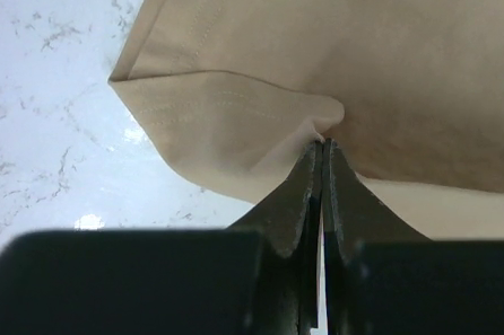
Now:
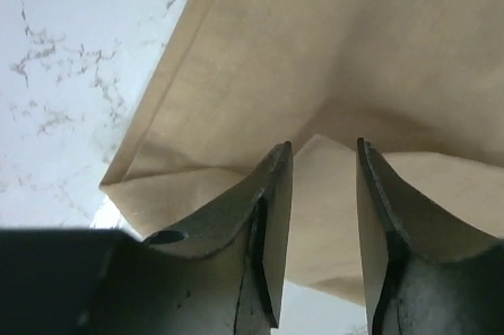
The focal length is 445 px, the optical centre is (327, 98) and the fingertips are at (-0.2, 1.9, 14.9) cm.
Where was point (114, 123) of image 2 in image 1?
[123, 33]
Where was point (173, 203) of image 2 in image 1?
[177, 105]
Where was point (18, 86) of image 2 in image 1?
out of view
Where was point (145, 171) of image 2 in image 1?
[150, 71]
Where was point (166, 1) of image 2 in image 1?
out of view
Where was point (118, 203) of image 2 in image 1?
[125, 101]
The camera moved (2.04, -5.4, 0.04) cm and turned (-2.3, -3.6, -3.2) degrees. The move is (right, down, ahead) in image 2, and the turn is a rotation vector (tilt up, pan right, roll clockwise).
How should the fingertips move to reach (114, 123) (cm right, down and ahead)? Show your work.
In image 1: (123, 33)
Lens distortion: small
Without the rotation = (123, 33) rotated by (2.3, 3.6, 3.2) degrees = (159, 6)
Disparity in y = 6 - 123 = -117 px
Pixels from centre = 6 - 98 = -92 px
Depth = (focal length * move down - pixels from centre * move ahead) / disparity = (445 * (-5.4) - (-92) * 0.04) / (-117) = (-2403 - (-3.68)) / (-117) = -2399.32 / (-117) = 20.5 cm
Right of the camera = (x - centre x) * depth / focal length = (114 - 327) * 20.5 / 445 = -9.8 cm
Down from the camera = (y - centre y) * depth / focal length = (123 - 98) * 20.5 / 445 = 1.2 cm
From the fingertips = (right, down, depth) - fingertips = (-9.8, 1.2, 20.5) - (-0.2, 1.9, 14.9) = (-9.6, -0.7, 5.6) cm
Between the fingers? no
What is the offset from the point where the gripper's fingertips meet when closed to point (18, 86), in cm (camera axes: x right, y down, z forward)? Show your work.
In image 1: out of view, so can't triangulate
Depth ~ 19.7 cm
Right of the camera ~ -13.9 cm
Down from the camera ~ -0.6 cm
From the fingertips = (right, down, depth) - fingertips = (-13.9, -0.6, 19.7) - (-0.2, 1.9, 14.9) = (-13.7, -2.5, 4.8) cm
Between the fingers? no
